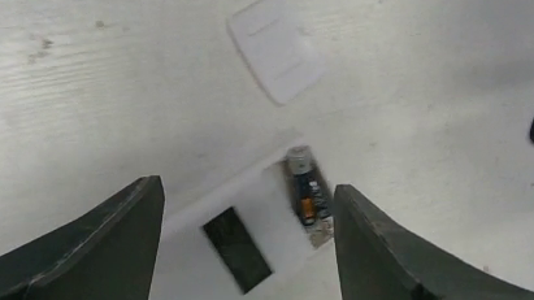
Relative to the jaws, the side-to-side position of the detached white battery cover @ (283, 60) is 1.4cm right.
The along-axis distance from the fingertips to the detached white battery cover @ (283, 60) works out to 10.5cm.
